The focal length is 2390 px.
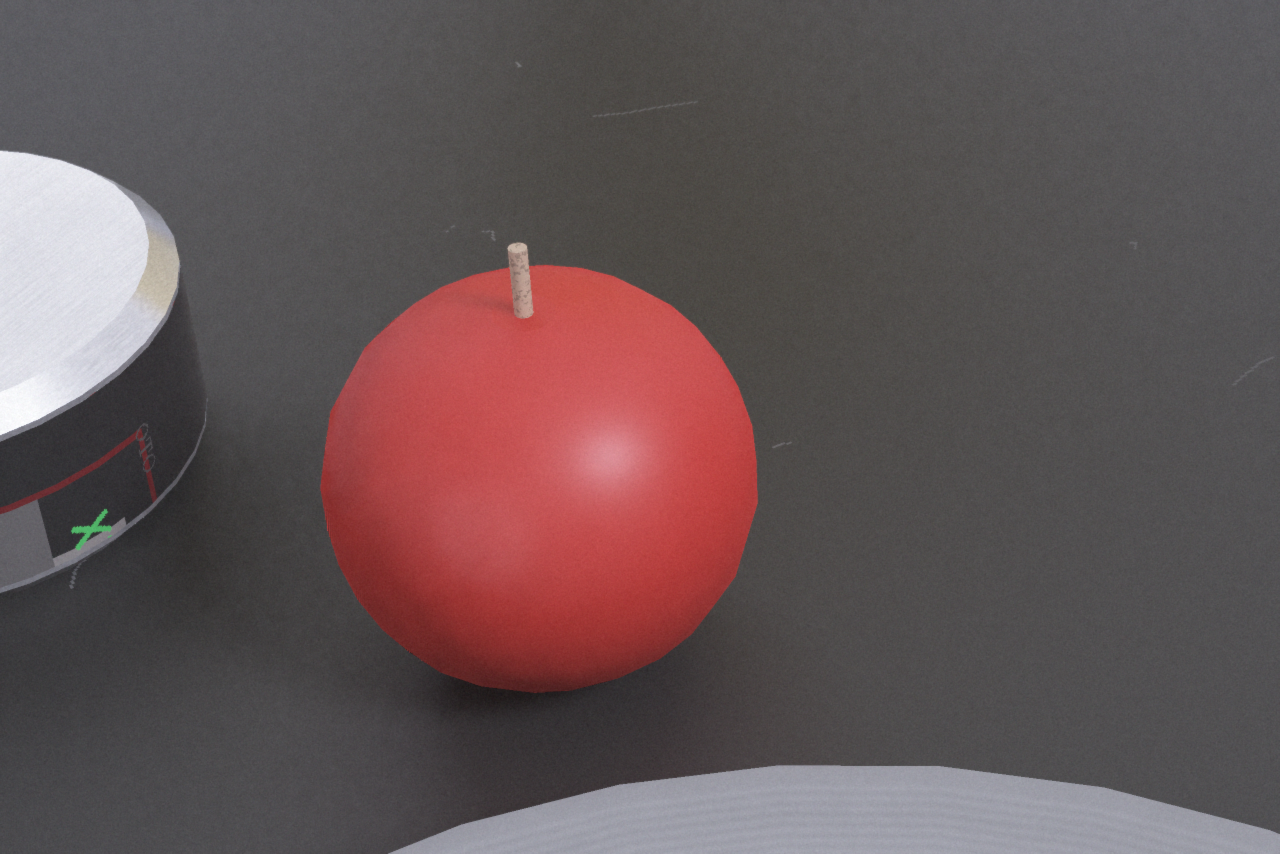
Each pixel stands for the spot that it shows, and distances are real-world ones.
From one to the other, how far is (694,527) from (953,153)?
0.522 ft

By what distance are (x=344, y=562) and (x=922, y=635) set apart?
8.3 centimetres

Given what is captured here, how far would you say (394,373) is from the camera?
0.312 meters

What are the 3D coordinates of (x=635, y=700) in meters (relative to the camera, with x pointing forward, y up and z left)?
(0.333, -0.038, 0.001)

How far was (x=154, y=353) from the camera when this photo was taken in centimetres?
35.8

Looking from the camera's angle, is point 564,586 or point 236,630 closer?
point 564,586

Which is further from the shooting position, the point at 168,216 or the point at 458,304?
the point at 168,216

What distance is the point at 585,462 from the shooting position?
0.301 meters

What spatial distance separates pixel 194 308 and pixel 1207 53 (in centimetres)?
20.4

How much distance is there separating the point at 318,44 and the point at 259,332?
104 millimetres

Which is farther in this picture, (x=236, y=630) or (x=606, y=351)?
(x=236, y=630)

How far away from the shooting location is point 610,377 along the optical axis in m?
0.306

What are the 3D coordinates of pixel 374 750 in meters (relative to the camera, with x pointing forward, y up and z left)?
(0.328, -0.044, 0.036)

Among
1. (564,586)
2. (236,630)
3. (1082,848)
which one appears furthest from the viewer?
(236,630)

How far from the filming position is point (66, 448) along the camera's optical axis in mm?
347

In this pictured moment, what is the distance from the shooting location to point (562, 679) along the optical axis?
0.316m

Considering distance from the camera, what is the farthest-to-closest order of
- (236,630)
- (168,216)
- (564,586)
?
(168,216), (236,630), (564,586)

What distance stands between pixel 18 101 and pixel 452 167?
0.096 meters

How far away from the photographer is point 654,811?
0.288m

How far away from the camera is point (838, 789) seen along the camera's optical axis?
0.289 metres

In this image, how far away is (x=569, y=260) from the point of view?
42.3cm

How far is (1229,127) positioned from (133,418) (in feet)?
0.704

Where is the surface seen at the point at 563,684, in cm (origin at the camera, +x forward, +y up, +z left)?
(31.8, -3.4, 1.0)
